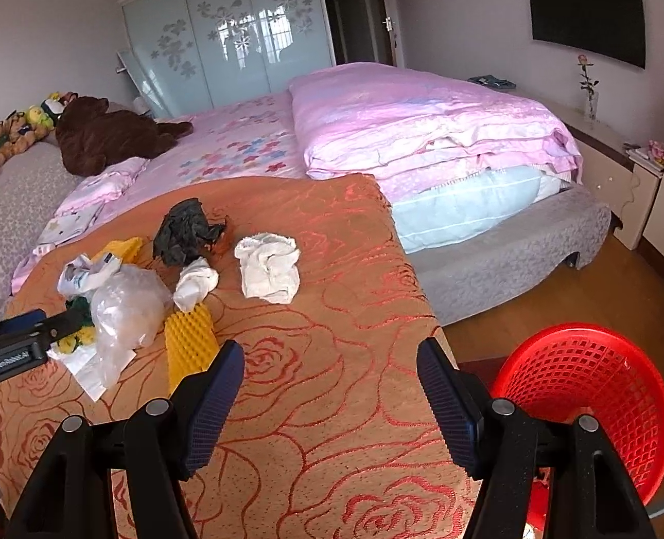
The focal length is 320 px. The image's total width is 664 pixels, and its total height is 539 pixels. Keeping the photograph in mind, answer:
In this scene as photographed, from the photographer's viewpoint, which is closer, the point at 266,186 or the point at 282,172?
the point at 266,186

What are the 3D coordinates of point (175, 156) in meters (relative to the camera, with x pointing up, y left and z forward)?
(0.502, 0.692, 1.222)

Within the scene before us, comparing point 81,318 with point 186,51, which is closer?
point 81,318

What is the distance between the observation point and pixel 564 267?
3.195 ft

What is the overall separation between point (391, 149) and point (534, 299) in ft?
2.295

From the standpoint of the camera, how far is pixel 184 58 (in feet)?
8.752

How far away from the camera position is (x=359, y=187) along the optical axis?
1.325ft

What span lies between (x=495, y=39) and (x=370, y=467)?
9.364ft

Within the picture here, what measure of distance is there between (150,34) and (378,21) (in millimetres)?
2675

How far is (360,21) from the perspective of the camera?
3012mm

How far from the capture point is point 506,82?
1.806m

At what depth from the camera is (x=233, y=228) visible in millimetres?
350

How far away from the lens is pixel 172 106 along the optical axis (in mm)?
2970

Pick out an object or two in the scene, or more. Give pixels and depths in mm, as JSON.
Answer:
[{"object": "red basket", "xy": [586, 391], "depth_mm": 249}, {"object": "pink quilt", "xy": [425, 124], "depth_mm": 682}]

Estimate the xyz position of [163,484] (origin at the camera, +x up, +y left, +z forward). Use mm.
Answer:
(-44, 34, 47)

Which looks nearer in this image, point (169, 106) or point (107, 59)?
point (107, 59)

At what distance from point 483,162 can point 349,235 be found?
1.970ft

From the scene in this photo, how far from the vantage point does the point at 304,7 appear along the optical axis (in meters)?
2.581
